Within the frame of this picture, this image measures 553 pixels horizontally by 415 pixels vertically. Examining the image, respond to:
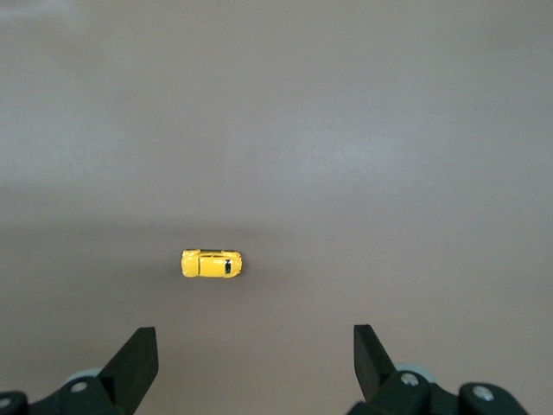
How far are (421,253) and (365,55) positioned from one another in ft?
1.174

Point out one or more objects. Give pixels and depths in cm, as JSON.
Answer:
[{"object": "car", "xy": [212, 264], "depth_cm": 56.8}]

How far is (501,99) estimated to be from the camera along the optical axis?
1.857 feet

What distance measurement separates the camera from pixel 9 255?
62.2cm

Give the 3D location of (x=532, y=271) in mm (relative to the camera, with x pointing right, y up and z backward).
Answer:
(451, -110, -587)

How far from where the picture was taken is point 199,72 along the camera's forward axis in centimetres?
58.1

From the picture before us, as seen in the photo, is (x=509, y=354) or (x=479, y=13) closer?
(x=479, y=13)

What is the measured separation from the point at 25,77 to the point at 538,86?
2.936 feet

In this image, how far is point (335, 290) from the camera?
23.75 inches

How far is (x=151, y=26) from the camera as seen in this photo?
0.578 m

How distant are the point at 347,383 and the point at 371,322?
0.124 m

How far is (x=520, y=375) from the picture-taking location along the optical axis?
603 millimetres

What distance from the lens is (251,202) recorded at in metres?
0.596

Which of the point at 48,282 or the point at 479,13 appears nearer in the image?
the point at 479,13

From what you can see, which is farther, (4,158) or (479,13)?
(4,158)

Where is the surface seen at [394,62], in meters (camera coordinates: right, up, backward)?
(0.198, 0.250, -0.568)

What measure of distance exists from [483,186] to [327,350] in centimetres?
40.4

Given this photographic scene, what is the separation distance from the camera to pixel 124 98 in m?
0.590
